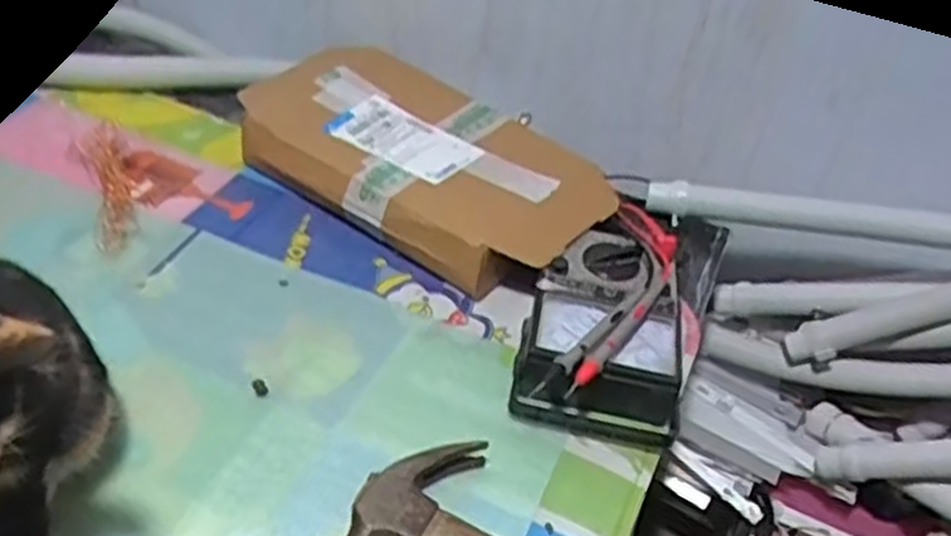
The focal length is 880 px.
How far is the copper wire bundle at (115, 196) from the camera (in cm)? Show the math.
Edge pixels: (94, 125), (125, 247)
Physical span ≈ 10.7 cm
Apparent span = sqrt((125 - 94)^2 + (247 - 125)^2) = 126 px
Distance = focal length * physical span / apparent span = 880 * 10.7 / 126 = 74.7 cm
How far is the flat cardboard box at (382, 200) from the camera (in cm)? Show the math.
Edge pixels: (258, 81), (556, 258)
Physical span ≈ 31.0 cm
Apparent span = sqrt((556 - 258)^2 + (258 - 81)^2) = 347 px
Distance = focal length * physical span / apparent span = 880 * 31.0 / 347 = 78.6 cm
